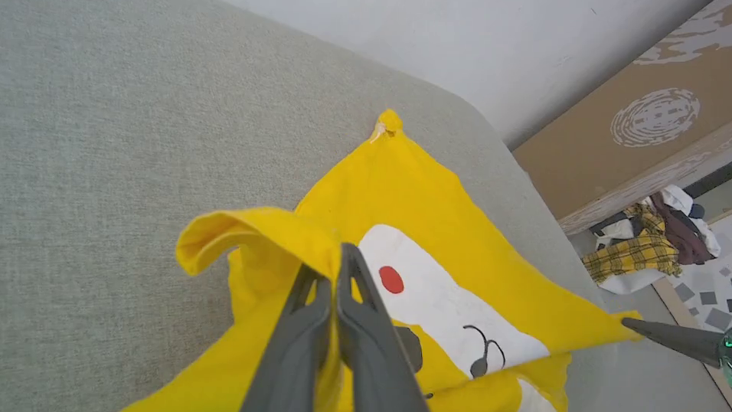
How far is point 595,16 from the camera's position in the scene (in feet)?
2.745

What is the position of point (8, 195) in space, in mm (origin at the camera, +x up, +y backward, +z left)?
(5, -158, 160)

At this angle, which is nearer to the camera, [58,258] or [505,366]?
[58,258]

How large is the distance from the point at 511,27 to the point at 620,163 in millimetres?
435

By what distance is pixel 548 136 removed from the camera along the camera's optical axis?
1058 mm

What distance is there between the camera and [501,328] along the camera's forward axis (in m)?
0.295

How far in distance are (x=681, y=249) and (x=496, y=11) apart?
1.043 metres

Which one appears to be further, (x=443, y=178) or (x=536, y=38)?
(x=536, y=38)

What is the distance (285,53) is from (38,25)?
18.6 centimetres

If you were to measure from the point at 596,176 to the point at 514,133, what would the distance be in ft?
0.916

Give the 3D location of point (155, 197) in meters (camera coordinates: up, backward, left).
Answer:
(0.005, -0.200, 0.114)

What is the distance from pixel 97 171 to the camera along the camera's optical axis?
187 millimetres

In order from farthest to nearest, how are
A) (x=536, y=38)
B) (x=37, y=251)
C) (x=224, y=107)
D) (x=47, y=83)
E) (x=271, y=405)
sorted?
(x=536, y=38) → (x=224, y=107) → (x=47, y=83) → (x=37, y=251) → (x=271, y=405)

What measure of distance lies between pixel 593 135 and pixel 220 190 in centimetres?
100.9

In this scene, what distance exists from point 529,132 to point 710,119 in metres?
0.461

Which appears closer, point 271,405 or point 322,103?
point 271,405

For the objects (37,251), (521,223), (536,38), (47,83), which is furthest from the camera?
(536,38)

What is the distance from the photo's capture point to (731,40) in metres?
0.772

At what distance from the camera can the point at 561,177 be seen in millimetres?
1036

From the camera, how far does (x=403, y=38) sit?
0.703 metres

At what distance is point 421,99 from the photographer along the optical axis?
480mm

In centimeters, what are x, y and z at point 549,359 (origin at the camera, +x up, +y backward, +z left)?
(-12.8, -32.4, -15.2)

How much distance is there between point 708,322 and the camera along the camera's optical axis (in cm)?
144.5
